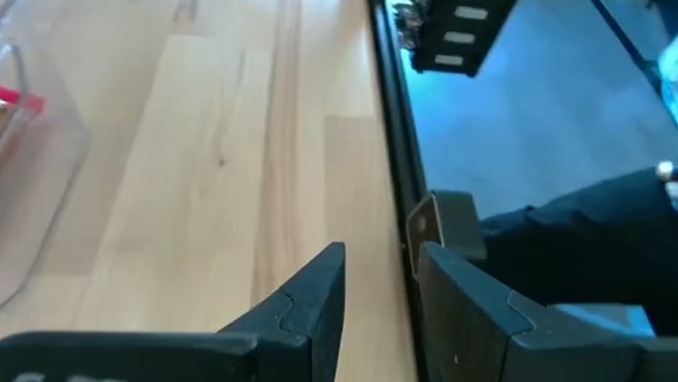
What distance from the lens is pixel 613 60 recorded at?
1.914 m

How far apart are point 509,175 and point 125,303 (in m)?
1.400

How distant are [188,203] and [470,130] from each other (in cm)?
140.0

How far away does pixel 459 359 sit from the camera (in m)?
0.077

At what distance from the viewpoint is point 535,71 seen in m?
1.765

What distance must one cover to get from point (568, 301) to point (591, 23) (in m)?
2.094

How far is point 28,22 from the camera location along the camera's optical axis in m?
0.328

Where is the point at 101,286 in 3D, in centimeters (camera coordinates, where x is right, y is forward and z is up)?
(-14.0, 22.2, -5.6)

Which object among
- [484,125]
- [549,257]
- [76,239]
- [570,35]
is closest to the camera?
[76,239]

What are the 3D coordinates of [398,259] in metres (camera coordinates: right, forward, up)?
(0.041, 0.257, -0.047)

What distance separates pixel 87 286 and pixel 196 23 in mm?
255

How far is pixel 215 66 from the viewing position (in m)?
0.330

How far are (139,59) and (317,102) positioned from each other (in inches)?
6.18

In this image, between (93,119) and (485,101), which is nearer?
(93,119)

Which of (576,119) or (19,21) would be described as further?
(576,119)

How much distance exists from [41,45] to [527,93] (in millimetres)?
1766

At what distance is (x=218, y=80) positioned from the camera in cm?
32.2

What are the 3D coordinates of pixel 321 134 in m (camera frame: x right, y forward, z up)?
(-0.014, 0.306, 0.046)

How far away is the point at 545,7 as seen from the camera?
6.951ft

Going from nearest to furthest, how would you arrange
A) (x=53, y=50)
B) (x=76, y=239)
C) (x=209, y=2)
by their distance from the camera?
(x=76, y=239) < (x=53, y=50) < (x=209, y=2)

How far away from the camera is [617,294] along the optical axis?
614mm

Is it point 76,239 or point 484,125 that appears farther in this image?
point 484,125

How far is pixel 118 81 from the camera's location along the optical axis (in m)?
0.307
